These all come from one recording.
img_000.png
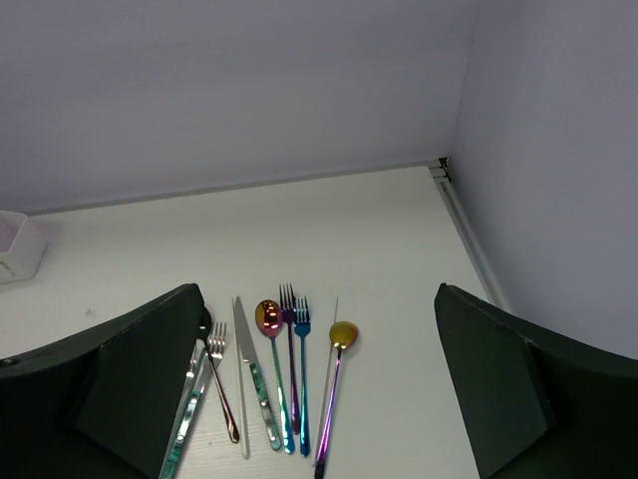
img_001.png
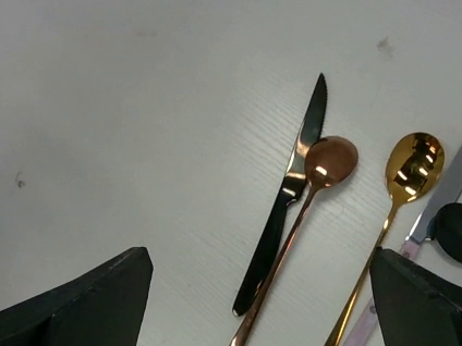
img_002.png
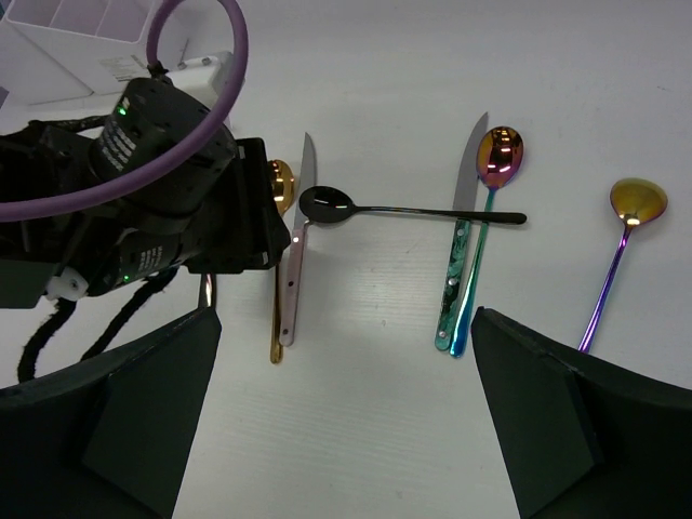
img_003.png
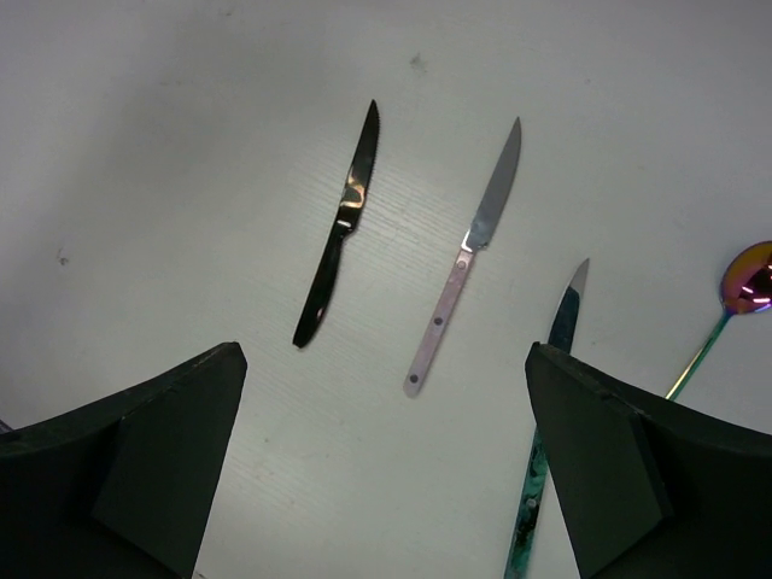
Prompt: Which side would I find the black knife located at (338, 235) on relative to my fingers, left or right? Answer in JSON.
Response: {"estimate": "left"}

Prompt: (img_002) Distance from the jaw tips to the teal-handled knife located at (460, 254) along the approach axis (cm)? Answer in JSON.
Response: {"estimate_cm": 15.8}

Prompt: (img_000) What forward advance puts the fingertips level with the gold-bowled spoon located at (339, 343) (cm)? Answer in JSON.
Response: {"estimate_cm": 15.9}

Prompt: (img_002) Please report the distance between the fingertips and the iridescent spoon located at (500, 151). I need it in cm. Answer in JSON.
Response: {"estimate_cm": 28.2}

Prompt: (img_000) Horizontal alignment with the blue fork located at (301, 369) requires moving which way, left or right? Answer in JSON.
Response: {"estimate": "left"}

